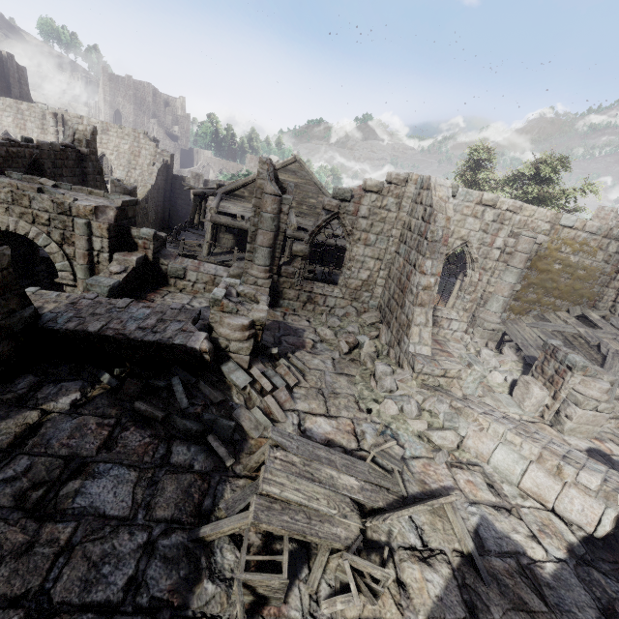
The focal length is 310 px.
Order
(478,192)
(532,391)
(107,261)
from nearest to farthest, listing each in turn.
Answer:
(532,391)
(107,261)
(478,192)

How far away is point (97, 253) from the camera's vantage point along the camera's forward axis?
10.7m

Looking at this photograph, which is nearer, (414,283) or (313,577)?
(313,577)

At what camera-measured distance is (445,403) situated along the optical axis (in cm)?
796

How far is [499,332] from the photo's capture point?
43.1ft

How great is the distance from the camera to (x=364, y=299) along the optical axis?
1310cm

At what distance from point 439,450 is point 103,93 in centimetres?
10082

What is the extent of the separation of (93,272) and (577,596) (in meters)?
14.5

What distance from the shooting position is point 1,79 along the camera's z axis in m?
34.1

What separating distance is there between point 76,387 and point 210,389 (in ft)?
9.27

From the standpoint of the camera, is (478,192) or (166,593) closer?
(166,593)

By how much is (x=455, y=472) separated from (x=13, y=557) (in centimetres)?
737

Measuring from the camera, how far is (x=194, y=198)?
2280 centimetres

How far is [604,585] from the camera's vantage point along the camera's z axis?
5.10 metres

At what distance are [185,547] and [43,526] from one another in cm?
190

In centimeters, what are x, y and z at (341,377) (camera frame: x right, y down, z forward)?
(95, 200, 907)

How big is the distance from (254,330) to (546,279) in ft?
42.1

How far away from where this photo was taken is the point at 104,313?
7.25 m

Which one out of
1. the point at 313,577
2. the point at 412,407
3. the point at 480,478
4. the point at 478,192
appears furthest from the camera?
the point at 478,192

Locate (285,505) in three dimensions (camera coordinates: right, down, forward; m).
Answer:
(-0.34, 2.78, 4.40)

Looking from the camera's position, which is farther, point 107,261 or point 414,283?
point 107,261

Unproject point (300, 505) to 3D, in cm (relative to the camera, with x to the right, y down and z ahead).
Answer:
(-13, 285, 450)

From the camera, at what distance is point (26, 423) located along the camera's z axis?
552cm
